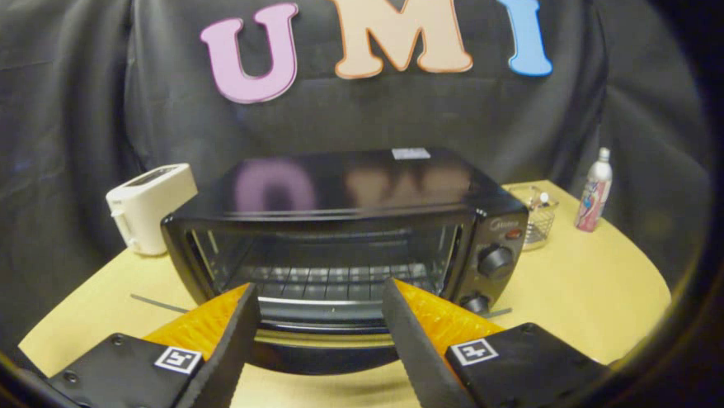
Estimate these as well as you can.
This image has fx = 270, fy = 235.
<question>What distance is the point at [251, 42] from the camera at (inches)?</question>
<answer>21.6</answer>
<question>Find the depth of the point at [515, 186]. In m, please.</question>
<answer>0.724</answer>
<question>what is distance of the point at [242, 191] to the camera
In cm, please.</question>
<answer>26.1</answer>
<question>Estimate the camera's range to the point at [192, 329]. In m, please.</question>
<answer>0.085</answer>
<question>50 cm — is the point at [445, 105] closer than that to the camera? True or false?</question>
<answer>False</answer>
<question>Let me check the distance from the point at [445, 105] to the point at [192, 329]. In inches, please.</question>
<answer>27.8</answer>
